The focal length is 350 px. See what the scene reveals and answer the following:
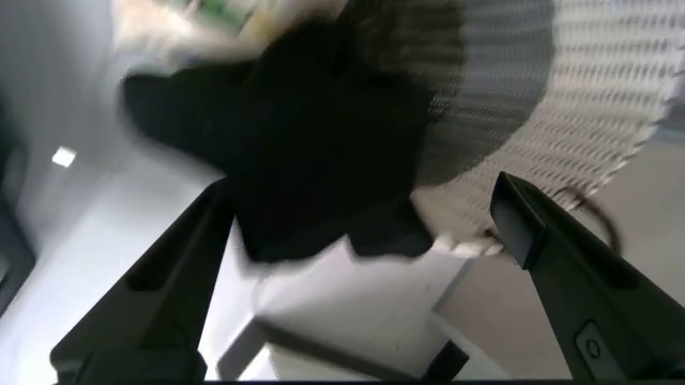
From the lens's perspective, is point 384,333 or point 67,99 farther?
point 384,333

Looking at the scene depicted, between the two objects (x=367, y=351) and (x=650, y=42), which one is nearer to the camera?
(x=650, y=42)

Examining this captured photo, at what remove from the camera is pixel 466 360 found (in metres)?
1.21

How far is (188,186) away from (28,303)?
0.33 metres

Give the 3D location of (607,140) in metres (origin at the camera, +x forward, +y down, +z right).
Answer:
(0.435, -0.068, 0.337)

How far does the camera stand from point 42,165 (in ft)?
1.71

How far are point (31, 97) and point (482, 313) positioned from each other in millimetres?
1128

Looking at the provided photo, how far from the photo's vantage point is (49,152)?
0.52 meters

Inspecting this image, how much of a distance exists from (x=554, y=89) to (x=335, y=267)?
1.958 ft

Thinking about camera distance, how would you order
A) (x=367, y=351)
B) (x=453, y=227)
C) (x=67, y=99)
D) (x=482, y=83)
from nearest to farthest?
(x=453, y=227), (x=67, y=99), (x=482, y=83), (x=367, y=351)

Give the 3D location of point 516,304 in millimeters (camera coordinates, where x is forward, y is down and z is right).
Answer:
(981, 313, 498)

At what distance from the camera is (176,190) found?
2.052ft

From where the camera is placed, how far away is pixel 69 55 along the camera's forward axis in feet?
1.59

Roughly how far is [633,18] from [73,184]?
811 millimetres

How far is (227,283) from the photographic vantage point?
750 mm

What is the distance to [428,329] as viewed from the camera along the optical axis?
3.868ft

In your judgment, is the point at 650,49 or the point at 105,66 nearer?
the point at 650,49

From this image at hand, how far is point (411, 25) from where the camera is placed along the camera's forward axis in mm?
620

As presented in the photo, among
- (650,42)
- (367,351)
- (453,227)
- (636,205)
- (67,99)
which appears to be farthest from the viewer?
(367,351)

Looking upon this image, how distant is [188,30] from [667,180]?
114.5 centimetres

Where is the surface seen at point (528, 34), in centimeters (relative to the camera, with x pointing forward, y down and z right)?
(51.3, -23.7, 27.9)

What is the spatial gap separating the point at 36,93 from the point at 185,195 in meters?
0.25

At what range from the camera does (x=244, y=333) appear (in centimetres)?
81.0
